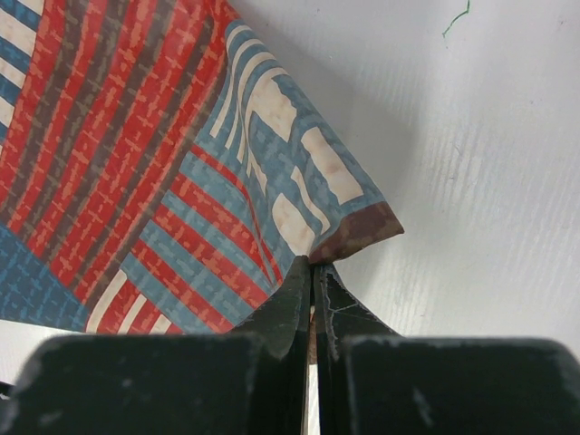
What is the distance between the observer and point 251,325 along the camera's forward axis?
3.31 inches

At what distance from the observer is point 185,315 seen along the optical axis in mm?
233

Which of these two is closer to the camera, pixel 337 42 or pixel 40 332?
pixel 337 42

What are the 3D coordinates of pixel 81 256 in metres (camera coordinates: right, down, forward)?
(-0.128, 0.024, 0.250)

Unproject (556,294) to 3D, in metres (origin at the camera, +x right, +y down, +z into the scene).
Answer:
(0.135, 0.039, 0.188)

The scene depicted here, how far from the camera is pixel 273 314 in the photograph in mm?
90

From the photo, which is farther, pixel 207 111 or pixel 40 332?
pixel 40 332

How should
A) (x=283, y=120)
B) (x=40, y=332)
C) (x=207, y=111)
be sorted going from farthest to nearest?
1. (x=40, y=332)
2. (x=207, y=111)
3. (x=283, y=120)

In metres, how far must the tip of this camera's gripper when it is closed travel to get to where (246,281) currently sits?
0.074

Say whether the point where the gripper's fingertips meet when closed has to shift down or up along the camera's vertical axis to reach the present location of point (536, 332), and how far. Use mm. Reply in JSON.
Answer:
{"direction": "down", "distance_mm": 43}

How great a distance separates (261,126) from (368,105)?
58 mm

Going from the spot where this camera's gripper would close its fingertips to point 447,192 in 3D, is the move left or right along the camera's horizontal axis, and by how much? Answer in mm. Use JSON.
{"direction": "right", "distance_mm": 69}

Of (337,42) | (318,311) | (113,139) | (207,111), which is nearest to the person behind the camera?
(318,311)

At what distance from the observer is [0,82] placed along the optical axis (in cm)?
23.6

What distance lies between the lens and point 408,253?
203 millimetres

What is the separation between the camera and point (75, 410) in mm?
32

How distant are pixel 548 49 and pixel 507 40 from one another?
0.058 feet

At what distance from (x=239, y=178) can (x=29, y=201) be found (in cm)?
14.4

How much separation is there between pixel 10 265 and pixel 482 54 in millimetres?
304

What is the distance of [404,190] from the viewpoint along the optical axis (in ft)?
0.635

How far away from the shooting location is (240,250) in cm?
21.2

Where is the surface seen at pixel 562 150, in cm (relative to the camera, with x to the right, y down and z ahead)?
(12.3, -3.0, 16.8)

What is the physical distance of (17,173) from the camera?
24.9cm

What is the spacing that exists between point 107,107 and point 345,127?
5.15 inches

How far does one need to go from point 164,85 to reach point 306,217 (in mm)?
116

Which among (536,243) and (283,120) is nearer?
(283,120)

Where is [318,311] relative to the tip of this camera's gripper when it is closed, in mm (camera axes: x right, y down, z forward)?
(-2, 5, -58)
